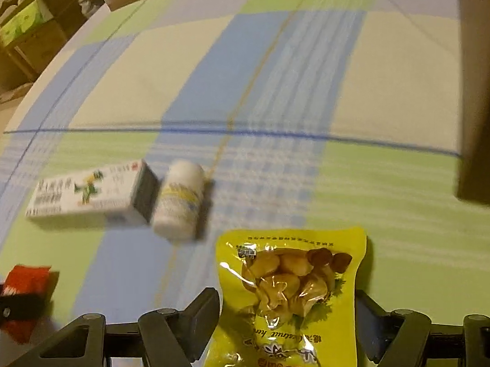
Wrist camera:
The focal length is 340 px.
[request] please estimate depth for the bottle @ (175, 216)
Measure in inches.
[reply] The depth of the bottle @ (175, 216) is 7.5 inches.
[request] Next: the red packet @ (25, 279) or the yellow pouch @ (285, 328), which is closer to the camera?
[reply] Of the red packet @ (25, 279) and the yellow pouch @ (285, 328), the lower depth value goes to the yellow pouch.
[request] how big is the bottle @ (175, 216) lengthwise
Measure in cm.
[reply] From one end to the other, the bottle @ (175, 216) is roughly 5.2 centimetres.
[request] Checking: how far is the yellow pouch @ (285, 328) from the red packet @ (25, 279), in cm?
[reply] The distance from the yellow pouch @ (285, 328) to the red packet @ (25, 279) is 21.0 centimetres.
